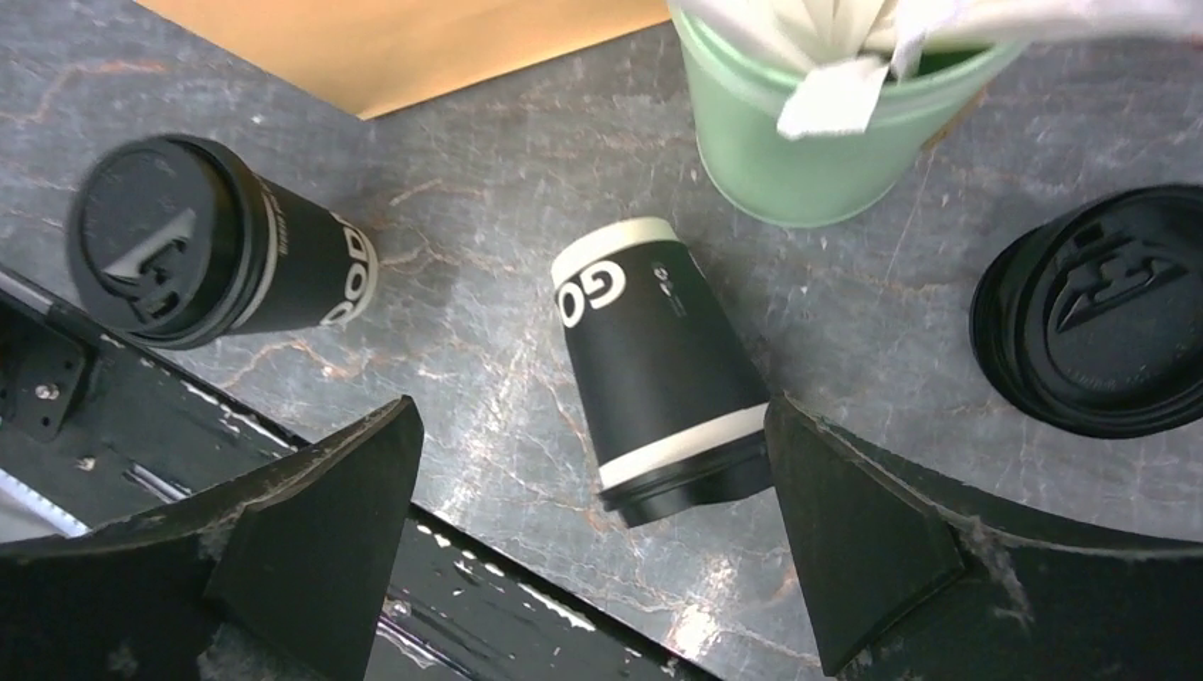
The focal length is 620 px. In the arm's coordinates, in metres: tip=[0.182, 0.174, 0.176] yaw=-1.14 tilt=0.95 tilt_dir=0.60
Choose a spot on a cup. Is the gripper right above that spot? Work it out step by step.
Cup: at (670, 383)
Spot straight below the gripper: (644, 396)
Gap right in the picture ~ 0.010 m
Gap up in the picture ~ 0.005 m
Picture right, in the arm's axes = (cos(yaw), sin(yaw)) = (cos(-1.14), sin(-1.14)) = (0.418, -0.909)
Picture up, in the arm's axes = (-sin(yaw), cos(yaw)) = (0.909, 0.418)
Move = gap right * picture right + gap up * picture up = 0.010 * (0.418, -0.909) + 0.005 * (0.909, 0.418) = (0.009, -0.007) m
Target = tip + move = (0.182, 0.174) + (0.009, -0.007) = (0.191, 0.167) m
Length of the move = sqrt(0.009**2 + (-0.007)**2) = 0.011 m
Lined up (within 0.02 m)? 0.011 < 0.02, so yes
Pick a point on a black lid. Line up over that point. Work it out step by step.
Black lid: at (1088, 301)
Spot straight below the gripper: (644, 396)
Gap right in the picture ~ 0.164 m
Gap up in the picture ~ 0.037 m
Picture right, in the arm's axes = (cos(yaw), sin(yaw)) = (cos(-1.14), sin(-1.14)) = (0.418, -0.909)
Picture up, in the arm's axes = (-sin(yaw), cos(yaw)) = (0.909, 0.418)
Move = gap right * picture right + gap up * picture up = 0.164 * (0.418, -0.909) + 0.037 * (0.909, 0.418) = (0.102, -0.134) m
Target = tip + move = (0.182, 0.174) + (0.102, -0.134) = (0.284, 0.040) m
Length of the move = sqrt(0.102**2 + (-0.134)**2) = 0.168 m
Lined up already (within 0.02 m)? 0.168 >= 0.02, so no
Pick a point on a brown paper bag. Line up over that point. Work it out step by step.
Brown paper bag: at (378, 56)
Spot straight below the gripper: (644, 396)
Gap right in the picture ~ -0.138 m
Gap up in the picture ~ 0.165 m
Picture right, in the arm's axes = (cos(yaw), sin(yaw)) = (cos(-1.14), sin(-1.14)) = (0.418, -0.909)
Picture up, in the arm's axes = (-sin(yaw), cos(yaw)) = (0.909, 0.418)
Move = gap right * picture right + gap up * picture up = -0.138 * (0.418, -0.909) + 0.165 * (0.909, 0.418) = (0.092, 0.194) m
Target = tip + move = (0.182, 0.174) + (0.092, 0.194) = (0.274, 0.368) m
Length of the move = sqrt(0.092**2 + 0.194**2) = 0.215 m
Lined up already (within 0.02 m)? 0.215 >= 0.02, so no
